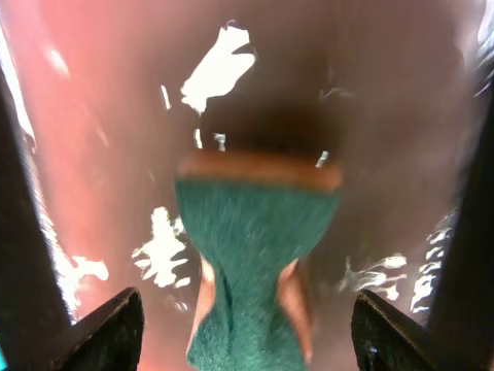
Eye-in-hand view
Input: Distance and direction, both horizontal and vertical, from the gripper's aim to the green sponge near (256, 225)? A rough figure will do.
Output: right 3 mm, then up 14 mm
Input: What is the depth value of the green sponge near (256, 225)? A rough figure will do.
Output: about 108 mm
